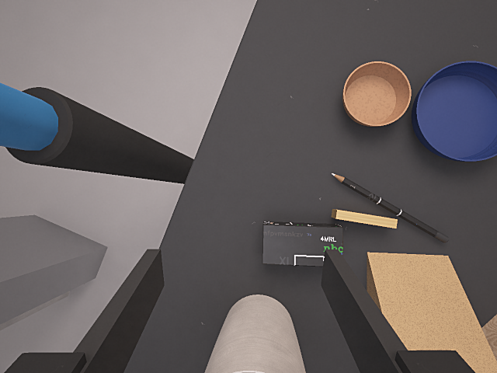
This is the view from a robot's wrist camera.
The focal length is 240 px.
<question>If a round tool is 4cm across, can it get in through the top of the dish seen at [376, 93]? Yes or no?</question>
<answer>yes</answer>
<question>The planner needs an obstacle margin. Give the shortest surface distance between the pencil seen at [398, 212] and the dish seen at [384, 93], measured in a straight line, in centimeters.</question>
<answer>6cm</answer>
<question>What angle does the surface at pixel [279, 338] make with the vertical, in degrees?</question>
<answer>1°</answer>
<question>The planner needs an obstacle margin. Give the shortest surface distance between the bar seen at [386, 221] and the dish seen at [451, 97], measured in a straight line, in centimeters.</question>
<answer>8cm</answer>
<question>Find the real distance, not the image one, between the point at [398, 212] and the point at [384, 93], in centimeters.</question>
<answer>13cm</answer>
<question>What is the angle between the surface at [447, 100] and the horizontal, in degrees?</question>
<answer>0°</answer>
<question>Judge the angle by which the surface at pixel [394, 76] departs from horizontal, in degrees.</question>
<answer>74°</answer>
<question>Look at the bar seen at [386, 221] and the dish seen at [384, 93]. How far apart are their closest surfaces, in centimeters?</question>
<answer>9cm</answer>
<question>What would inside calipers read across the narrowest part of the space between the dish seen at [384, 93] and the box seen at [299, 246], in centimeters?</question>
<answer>11cm</answer>
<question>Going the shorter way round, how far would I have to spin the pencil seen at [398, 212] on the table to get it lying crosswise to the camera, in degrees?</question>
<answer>31°</answer>
